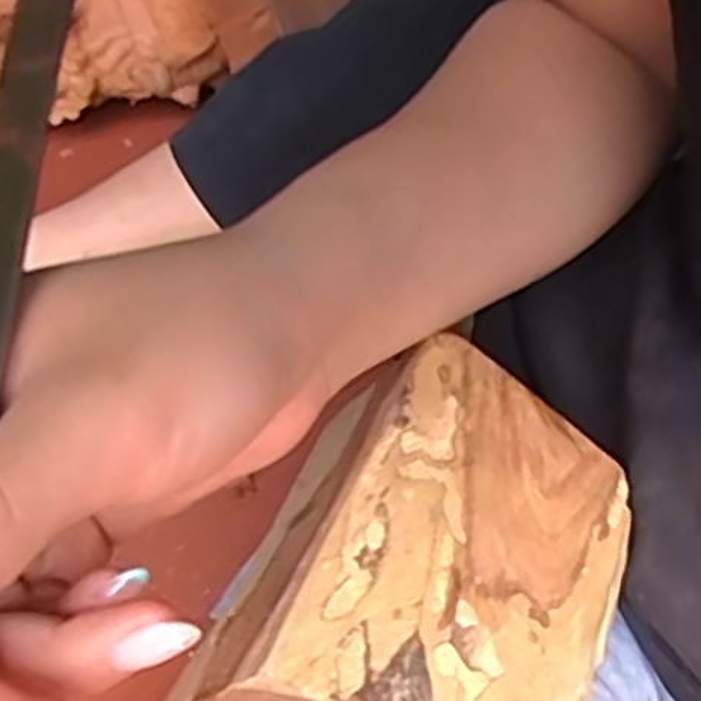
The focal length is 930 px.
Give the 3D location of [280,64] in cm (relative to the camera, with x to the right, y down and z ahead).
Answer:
(-4.4, -18.6, 63.0)

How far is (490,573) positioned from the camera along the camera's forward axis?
0.23 metres

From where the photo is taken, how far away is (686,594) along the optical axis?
0.26m

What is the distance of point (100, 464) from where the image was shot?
0.511ft

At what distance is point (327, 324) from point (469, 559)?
6.9 cm

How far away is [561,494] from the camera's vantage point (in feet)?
0.84

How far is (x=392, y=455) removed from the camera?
0.788 feet

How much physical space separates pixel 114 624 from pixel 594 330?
0.698 ft

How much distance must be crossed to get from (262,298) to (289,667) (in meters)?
0.08

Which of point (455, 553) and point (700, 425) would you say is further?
point (700, 425)

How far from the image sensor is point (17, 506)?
0.14m

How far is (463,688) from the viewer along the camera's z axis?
0.676 feet

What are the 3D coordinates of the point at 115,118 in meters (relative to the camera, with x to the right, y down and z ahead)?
(-0.189, -0.187, 0.792)

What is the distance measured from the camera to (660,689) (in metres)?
0.29

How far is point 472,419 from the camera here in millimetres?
252

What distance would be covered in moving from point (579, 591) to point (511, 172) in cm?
12.3

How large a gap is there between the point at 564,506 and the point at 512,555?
2.8 cm

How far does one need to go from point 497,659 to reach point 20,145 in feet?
0.49

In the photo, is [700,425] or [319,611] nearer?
[319,611]

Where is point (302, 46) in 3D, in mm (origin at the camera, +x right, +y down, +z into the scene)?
(-29, -199, 632)
